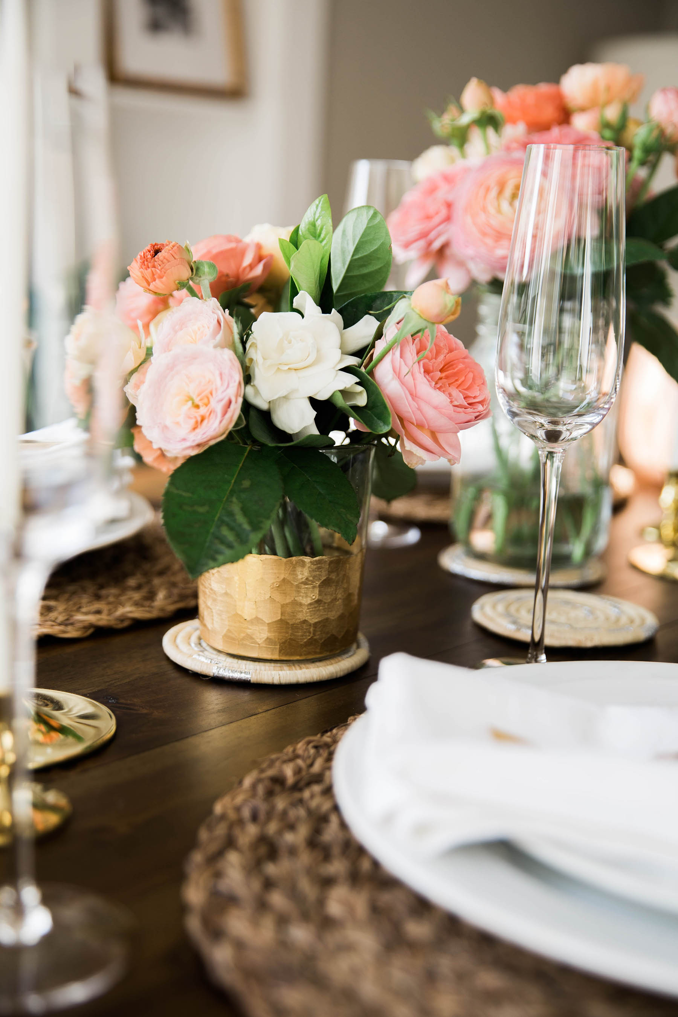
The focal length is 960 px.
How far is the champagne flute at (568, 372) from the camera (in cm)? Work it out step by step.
Endpoints: (574, 143), (535, 662)
Real size: about 34.0 cm
Apparent size = sqrt((574 - 535)^2 + (662 - 143)^2) = 520 px
Distance from the camera = focal length * real size / apparent size = 960 * 34.0 / 520 = 62.8 cm
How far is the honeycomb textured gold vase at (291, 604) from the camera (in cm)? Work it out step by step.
Endpoints: (198, 609), (360, 602)
Real size: about 10.9 cm
Apparent size = sqrt((360 - 198)^2 + (609 - 602)^2) = 162 px
Distance from the camera = focal length * real size / apparent size = 960 * 10.9 / 162 = 64.6 cm
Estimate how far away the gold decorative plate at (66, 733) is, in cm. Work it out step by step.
Endpoints: (29, 728), (115, 728)
Real size: about 4.8 cm
Apparent size = 115 - 29 = 86 px
Distance from the camera = focal length * real size / apparent size = 960 * 4.8 / 86 = 53.6 cm
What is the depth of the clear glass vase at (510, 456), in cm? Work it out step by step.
Endpoints: (491, 286), (471, 577)
Real size: about 29.6 cm
Apparent size = sqrt((491 - 471)^2 + (577 - 286)^2) = 292 px
Distance from the camera = focal length * real size / apparent size = 960 * 29.6 / 292 = 97.3 cm
